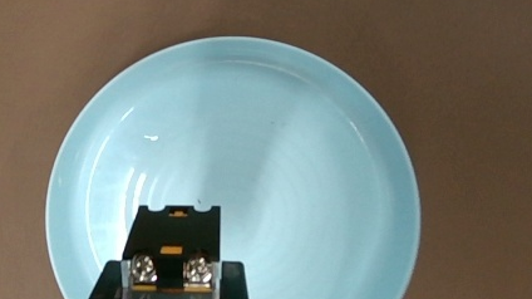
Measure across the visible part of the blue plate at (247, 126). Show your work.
Actual size ≈ 18.1 cm
Edge pixels: (57, 156), (418, 210)
Size in pixels = √((418 - 57)² + (210 - 156)²) = 365 px
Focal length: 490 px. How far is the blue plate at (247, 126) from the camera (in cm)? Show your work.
Distance from the camera = focal length × actual size / size in pixels = 490 × 18.1 / 365 = 24.3 cm
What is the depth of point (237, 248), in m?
0.254
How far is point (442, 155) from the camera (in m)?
0.256
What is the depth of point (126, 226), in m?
0.254
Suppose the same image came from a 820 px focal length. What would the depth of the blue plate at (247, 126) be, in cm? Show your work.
Distance from the camera = focal length × actual size / size in pixels = 820 × 18.1 / 365 = 40.7 cm
